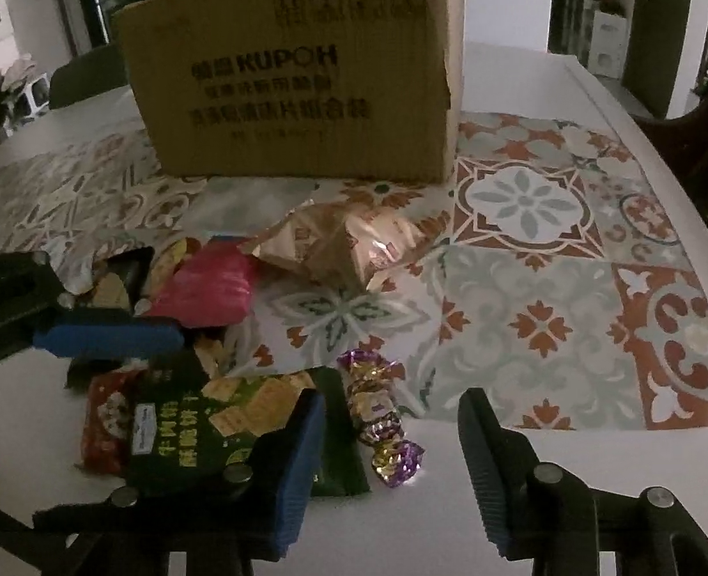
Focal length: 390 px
Distance from camera: which is greater, point (x=631, y=32) or point (x=277, y=91)?

point (x=631, y=32)

Point (x=358, y=491) closer than point (x=506, y=519)?

no

Find the depth of point (x=406, y=505). (Unit: cm) No need to be exact. Don't use digits.

twelve centimetres

Find the distance between point (x=114, y=100) and the camera. (Unit: cm) No need to be exact. Don't use digits.

sixty centimetres

Find the distance between point (x=423, y=495) and the camera. (Unit: cm) No need to be exact. Don't use digits.

twelve centimetres

Give the 3D distance separating point (x=114, y=100) and point (x=277, y=91). (Unit: cm) No need to be exact. Don't use digits.

sixty-two centimetres

